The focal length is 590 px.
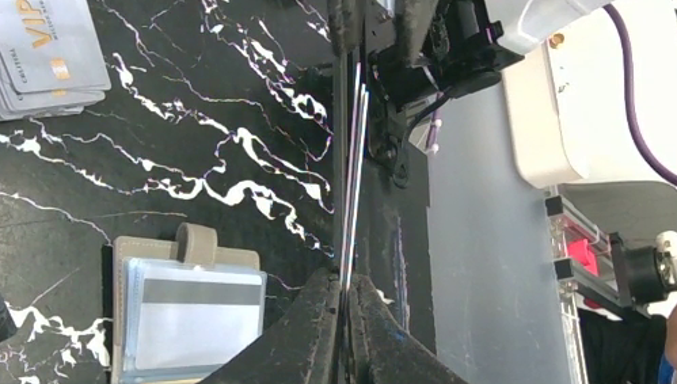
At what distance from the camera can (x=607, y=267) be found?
105.0 centimetres

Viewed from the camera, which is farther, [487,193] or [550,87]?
[550,87]

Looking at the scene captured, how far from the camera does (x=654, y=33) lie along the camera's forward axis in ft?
8.168

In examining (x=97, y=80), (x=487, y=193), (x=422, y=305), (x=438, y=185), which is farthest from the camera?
(x=487, y=193)

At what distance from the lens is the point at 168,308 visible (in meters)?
0.322

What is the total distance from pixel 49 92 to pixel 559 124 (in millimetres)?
708

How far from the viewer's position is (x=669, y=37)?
245.4 centimetres

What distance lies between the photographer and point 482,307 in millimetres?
667

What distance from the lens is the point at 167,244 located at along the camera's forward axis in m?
0.342

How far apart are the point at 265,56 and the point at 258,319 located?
0.218 m

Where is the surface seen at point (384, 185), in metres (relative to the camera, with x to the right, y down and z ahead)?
(0.045, -0.006, 0.571)

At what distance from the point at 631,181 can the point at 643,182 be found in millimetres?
44

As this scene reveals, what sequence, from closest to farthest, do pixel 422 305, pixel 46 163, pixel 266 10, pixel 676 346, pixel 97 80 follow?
1. pixel 46 163
2. pixel 97 80
3. pixel 266 10
4. pixel 422 305
5. pixel 676 346

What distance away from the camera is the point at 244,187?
42.0cm

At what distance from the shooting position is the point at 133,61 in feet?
1.224

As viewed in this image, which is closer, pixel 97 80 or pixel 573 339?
pixel 97 80

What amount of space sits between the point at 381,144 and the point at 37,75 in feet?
1.085

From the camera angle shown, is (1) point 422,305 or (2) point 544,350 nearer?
(1) point 422,305

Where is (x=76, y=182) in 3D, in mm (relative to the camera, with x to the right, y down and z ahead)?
(-141, -5, 320)

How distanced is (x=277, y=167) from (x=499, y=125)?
516mm

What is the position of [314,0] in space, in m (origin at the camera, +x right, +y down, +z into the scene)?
(-0.023, -0.180, 0.562)

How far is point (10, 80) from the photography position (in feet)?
0.962

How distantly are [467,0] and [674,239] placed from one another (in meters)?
0.820
